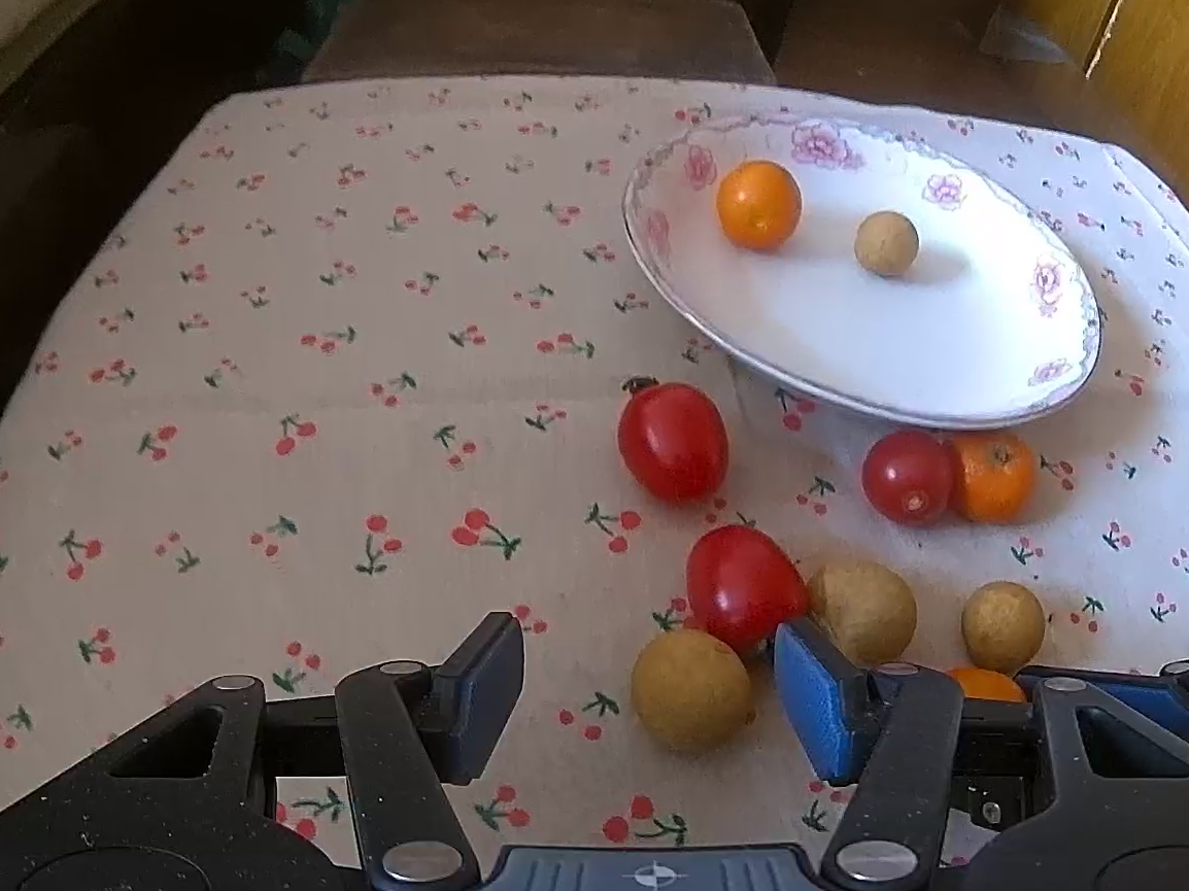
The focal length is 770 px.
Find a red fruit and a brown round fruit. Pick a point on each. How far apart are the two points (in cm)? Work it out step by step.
Red fruit: at (670, 431), depth ≈ 21.1 cm
Brown round fruit: at (693, 695), depth ≈ 17.0 cm
Difference across the image ≈ 6.2 cm
Depth difference = 21.1 - 17.0 = 4.1 cm
Straight-line distance = √(difference across the image² + depth difference²) = √(6.2² + 4.1²) = 7.4 cm
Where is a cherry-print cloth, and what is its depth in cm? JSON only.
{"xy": [309, 425], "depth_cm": 22.1}
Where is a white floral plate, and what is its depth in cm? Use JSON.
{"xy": [985, 337], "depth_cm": 28.0}
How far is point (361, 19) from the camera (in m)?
0.42
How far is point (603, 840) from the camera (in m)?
0.16
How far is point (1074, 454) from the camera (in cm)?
25.7
